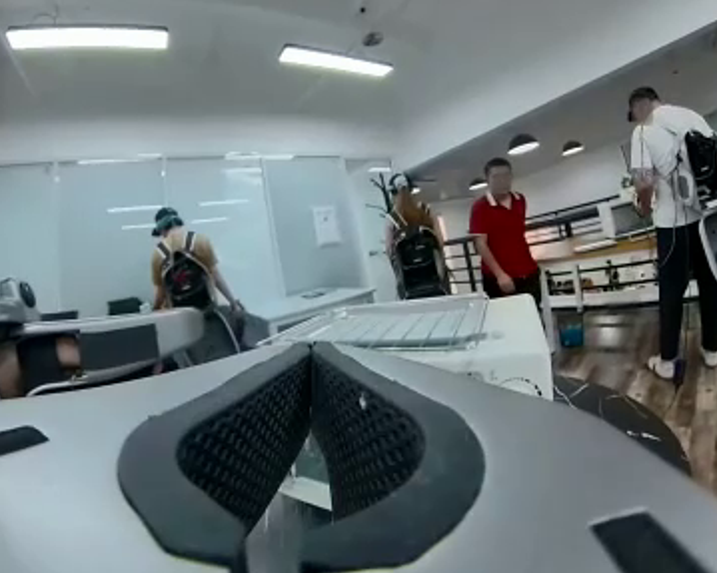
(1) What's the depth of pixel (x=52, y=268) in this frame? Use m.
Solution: 1.95
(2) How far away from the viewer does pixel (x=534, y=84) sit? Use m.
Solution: 2.47
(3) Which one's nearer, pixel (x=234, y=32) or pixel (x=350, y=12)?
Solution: pixel (x=234, y=32)
